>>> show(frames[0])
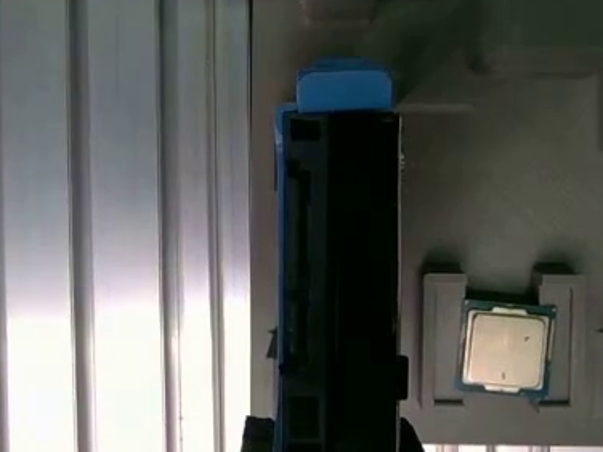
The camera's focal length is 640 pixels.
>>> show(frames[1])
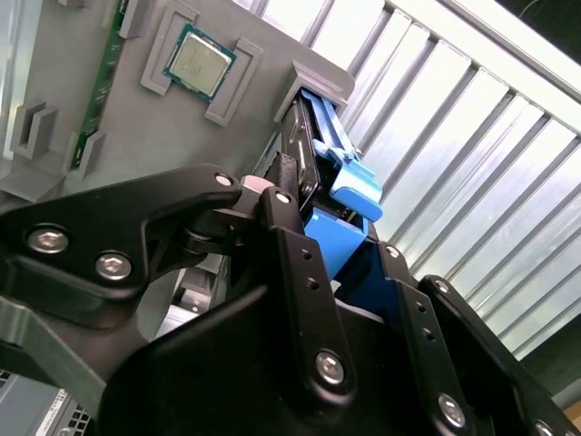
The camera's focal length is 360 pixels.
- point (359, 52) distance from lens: 25.8 cm
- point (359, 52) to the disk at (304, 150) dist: 13.9 cm
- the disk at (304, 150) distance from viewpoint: 16.1 cm
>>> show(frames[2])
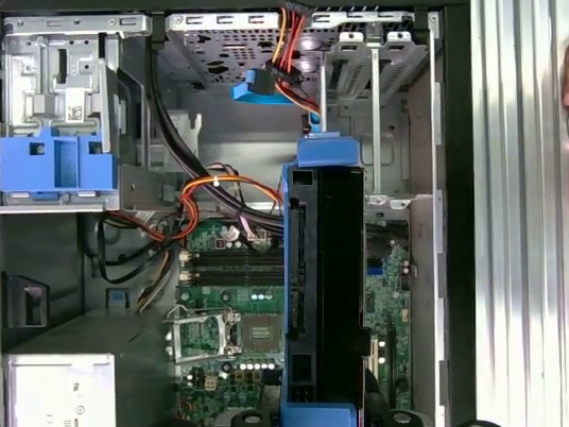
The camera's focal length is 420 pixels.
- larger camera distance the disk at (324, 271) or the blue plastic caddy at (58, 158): the blue plastic caddy
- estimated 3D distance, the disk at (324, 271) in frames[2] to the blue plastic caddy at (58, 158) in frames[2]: 25.0 cm
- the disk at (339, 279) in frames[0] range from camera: 11.9 cm
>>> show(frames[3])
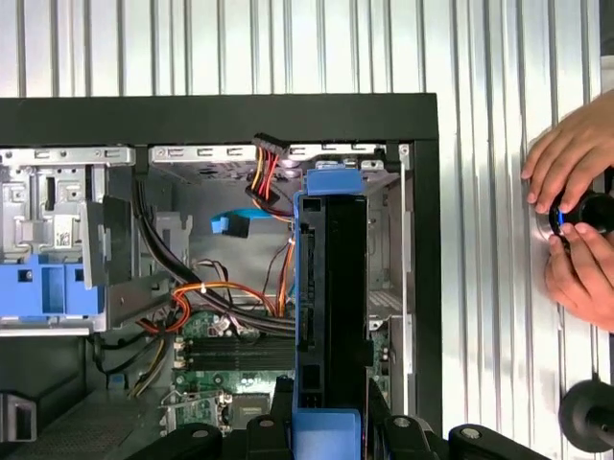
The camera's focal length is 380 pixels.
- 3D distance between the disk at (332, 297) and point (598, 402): 48.9 cm
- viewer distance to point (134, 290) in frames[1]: 6.6 cm
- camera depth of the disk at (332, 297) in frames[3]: 13.0 cm
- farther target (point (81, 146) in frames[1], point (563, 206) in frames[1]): point (563, 206) in frames[1]
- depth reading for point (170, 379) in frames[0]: 28.1 cm
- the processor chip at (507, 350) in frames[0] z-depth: 25.8 cm
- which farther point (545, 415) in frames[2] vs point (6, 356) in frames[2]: point (545, 415) in frames[2]
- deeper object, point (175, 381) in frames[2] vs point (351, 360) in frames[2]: point (175, 381) in frames[2]
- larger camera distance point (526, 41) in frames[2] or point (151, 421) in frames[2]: point (526, 41) in frames[2]
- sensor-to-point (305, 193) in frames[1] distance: 13.2 cm
